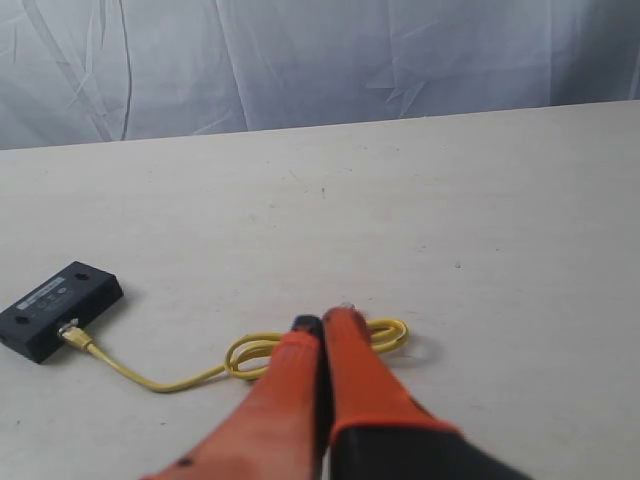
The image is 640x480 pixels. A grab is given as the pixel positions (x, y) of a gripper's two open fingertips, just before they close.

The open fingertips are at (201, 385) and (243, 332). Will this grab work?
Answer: No

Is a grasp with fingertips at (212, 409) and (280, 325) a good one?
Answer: Yes

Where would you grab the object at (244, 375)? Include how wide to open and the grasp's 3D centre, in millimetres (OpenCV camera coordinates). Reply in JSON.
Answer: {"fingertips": [[221, 397], [285, 334]], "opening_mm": 62, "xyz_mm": [-43, 98, 335]}

